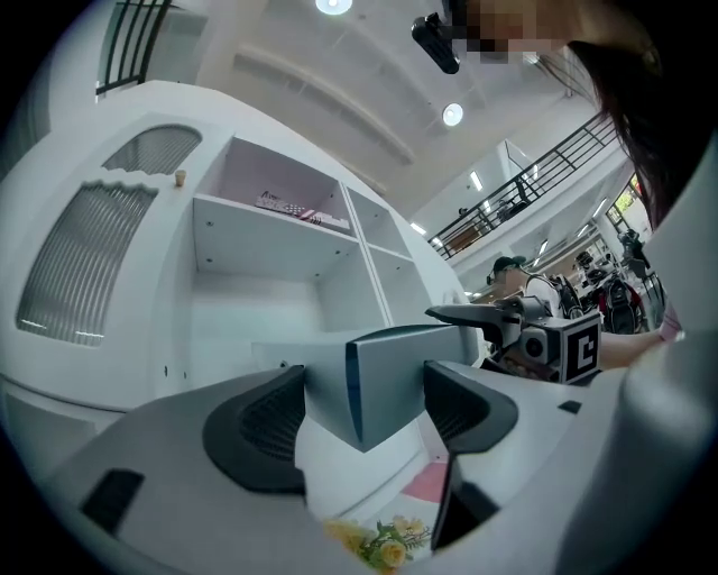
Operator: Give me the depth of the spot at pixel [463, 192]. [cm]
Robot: That's 465.9 cm.
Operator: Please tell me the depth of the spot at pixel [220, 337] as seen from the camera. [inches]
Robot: About 13.3 in from the camera.
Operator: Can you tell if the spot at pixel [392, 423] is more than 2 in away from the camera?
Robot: yes
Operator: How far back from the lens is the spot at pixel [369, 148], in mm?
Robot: Close to 3785 mm.
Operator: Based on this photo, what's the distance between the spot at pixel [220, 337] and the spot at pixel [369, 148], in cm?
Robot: Looks like 512.2 cm.
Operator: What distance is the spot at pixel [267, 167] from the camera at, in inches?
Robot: Close to 18.2 in.
